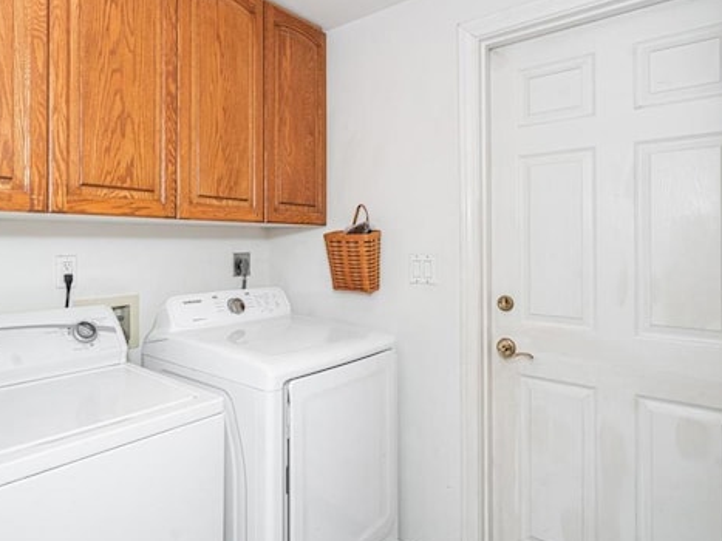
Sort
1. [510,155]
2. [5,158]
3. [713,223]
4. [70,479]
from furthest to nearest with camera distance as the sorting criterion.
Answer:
[510,155]
[713,223]
[5,158]
[70,479]

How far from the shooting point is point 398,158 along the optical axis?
189 cm

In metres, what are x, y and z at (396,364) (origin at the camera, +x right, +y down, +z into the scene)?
(0.13, 0.36, 1.85)

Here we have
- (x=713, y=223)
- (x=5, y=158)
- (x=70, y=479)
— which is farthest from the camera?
(x=713, y=223)

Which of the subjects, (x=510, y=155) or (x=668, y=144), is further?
(x=510, y=155)

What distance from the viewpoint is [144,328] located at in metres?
1.81

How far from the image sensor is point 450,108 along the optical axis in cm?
174

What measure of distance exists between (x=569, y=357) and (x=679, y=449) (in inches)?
14.6

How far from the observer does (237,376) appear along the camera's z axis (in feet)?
4.47

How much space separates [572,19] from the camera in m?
1.54

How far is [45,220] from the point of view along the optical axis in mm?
1528

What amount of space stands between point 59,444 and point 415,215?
1362 mm

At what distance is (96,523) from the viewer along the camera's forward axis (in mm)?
983

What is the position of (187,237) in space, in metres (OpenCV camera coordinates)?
(-0.75, -0.14, 1.98)

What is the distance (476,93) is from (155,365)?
4.91 ft

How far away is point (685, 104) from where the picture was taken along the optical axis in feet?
4.69

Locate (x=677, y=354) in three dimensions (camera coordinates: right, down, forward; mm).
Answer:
(925, 244, 1485)

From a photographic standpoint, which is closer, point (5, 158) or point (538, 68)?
point (5, 158)

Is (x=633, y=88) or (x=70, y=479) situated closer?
(x=70, y=479)

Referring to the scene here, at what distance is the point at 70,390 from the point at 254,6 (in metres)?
1.47

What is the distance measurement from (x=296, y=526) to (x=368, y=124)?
148cm

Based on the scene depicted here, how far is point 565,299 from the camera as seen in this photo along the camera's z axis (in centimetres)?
165

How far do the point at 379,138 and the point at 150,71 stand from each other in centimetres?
91
